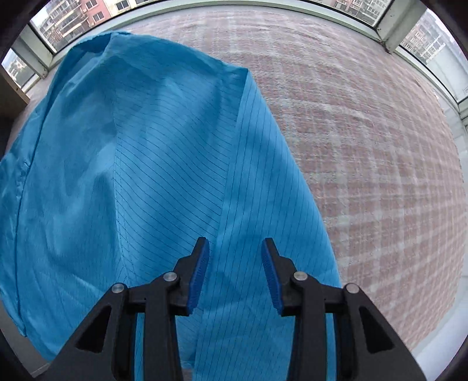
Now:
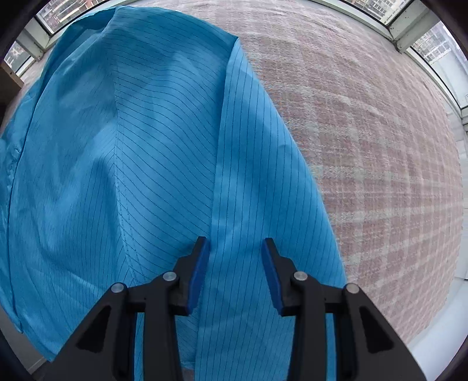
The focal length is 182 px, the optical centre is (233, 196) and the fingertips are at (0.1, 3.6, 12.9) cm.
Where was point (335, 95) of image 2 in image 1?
[316, 104]
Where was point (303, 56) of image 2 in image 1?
[284, 69]
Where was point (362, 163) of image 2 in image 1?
[345, 168]
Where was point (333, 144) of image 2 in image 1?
[313, 152]
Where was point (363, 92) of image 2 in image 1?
[346, 97]
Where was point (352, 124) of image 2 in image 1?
[334, 130]
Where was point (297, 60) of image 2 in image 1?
[278, 74]
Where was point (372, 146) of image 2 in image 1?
[356, 150]
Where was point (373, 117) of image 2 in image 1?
[357, 121]
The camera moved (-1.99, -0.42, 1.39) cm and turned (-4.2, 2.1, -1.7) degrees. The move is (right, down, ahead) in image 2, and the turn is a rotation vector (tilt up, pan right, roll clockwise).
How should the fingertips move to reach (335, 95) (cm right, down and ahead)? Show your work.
Same point in image 1: (316, 104)
Lens distortion: too large to triangulate
Estimated depth: about 14.9 cm
Right of the camera: about 10.9 cm
Down from the camera: about -10.7 cm
From the fingertips = (right, down, depth) - fingertips = (10.9, -10.7, 14.9) - (0.1, 3.6, 12.9) = (10.8, -14.3, 2.0) cm
Is that point where the fingertips would close? no
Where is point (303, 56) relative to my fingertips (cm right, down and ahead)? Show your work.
Same point in image 1: (284, 69)
Lens distortion: too large to triangulate
Estimated depth: about 14.8 cm
Right of the camera: about 7.8 cm
Down from the camera: about -15.7 cm
From the fingertips = (right, down, depth) - fingertips = (7.8, -15.7, 14.8) - (0.1, 3.6, 12.9) = (7.7, -19.3, 1.9) cm
Is that point where the fingertips would close? no
